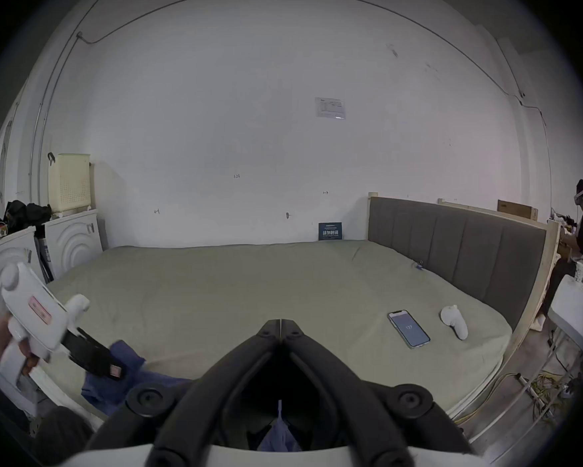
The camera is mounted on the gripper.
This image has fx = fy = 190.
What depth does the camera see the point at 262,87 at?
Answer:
approx. 108.6 cm
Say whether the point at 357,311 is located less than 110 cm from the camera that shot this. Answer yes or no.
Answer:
yes
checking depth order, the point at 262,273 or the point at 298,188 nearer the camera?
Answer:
the point at 262,273
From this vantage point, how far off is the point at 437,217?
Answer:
approx. 64.3 cm
